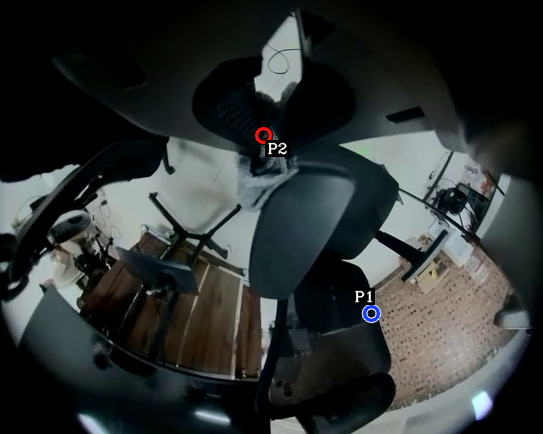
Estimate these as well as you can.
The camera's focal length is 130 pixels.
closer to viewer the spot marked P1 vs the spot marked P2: the spot marked P2
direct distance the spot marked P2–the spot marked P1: 25 in
